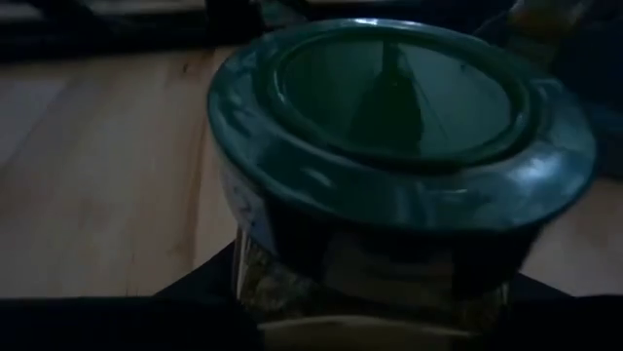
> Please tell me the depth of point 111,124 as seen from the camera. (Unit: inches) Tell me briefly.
Seen from the camera, point 111,124 lies at a depth of 10 inches.
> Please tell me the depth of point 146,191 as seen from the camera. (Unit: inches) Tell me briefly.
Seen from the camera, point 146,191 lies at a depth of 8 inches.
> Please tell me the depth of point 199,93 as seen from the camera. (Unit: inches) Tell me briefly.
Seen from the camera, point 199,93 lies at a depth of 11 inches.
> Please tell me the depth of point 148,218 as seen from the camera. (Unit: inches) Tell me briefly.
Seen from the camera, point 148,218 lies at a depth of 8 inches.
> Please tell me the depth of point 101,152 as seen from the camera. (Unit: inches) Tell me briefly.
Seen from the camera, point 101,152 lies at a depth of 9 inches.
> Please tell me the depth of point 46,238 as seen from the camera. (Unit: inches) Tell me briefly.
Seen from the camera, point 46,238 lies at a depth of 7 inches.
